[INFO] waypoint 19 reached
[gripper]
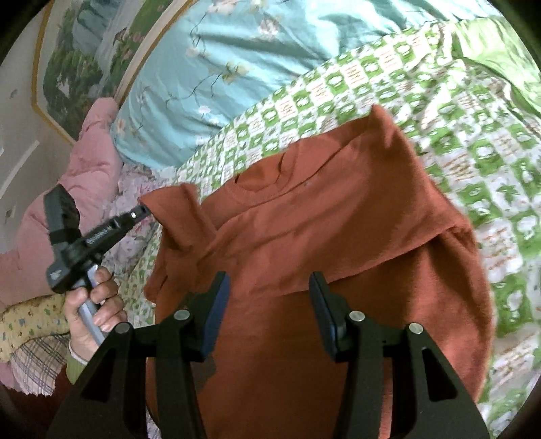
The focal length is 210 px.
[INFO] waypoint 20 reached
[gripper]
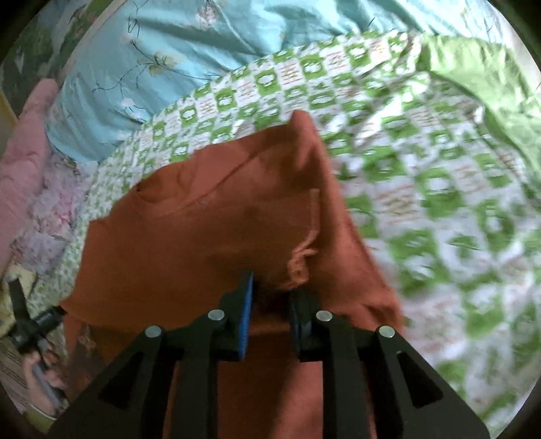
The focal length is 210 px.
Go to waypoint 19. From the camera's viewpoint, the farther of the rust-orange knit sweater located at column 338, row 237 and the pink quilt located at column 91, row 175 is the pink quilt.
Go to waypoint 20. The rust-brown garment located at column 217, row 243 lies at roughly 7 inches from the camera.
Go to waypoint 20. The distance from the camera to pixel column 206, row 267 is 7 inches.
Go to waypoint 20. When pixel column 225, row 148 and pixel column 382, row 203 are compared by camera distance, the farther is pixel column 225, row 148.
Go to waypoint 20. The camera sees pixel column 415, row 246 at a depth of 5 inches.
